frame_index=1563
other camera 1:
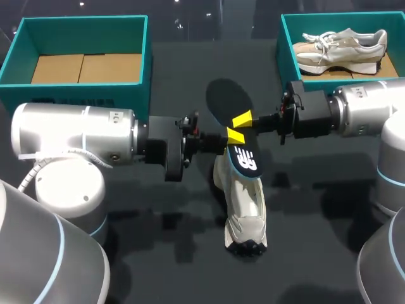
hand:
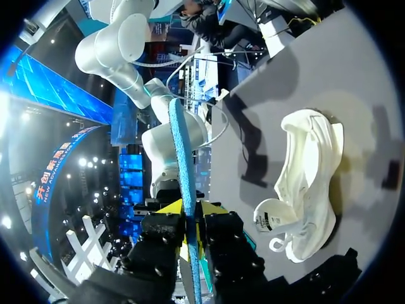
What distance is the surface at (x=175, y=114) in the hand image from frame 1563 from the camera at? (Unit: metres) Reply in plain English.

It's roughly 0.09 m from the lens.

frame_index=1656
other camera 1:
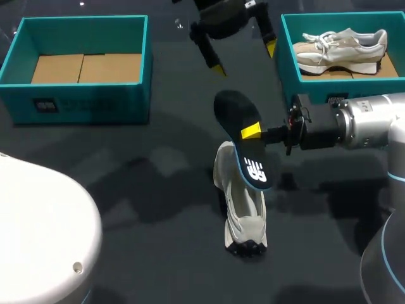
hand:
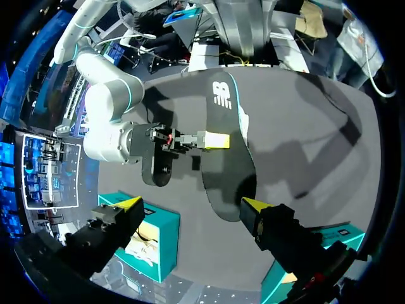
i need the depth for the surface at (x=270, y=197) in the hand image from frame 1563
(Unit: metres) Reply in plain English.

Around 0.33 m.

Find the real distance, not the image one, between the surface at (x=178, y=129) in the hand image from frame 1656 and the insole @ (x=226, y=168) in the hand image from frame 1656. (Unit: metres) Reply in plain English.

Approximately 0.35 m.

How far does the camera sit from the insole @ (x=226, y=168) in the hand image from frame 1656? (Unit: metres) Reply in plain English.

Looks like 0.21 m.

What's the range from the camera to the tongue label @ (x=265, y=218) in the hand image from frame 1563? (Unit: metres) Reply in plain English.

The camera is 0.15 m from the tongue label @ (x=265, y=218) in the hand image from frame 1563.

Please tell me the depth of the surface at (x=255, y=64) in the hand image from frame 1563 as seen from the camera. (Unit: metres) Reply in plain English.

I'd say 1.42 m.

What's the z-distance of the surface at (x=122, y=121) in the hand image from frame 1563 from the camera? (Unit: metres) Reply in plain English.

Around 2.17 m.

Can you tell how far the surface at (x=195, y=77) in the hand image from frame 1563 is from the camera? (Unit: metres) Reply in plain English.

It's 2.25 m away.

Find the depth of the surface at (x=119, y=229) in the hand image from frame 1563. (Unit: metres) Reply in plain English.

Around 5.15 m.

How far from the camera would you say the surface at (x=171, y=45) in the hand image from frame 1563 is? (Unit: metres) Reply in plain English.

It's roughly 3.76 m from the lens.

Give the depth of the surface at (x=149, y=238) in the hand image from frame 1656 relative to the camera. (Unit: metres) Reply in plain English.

The depth is 0.50 m.

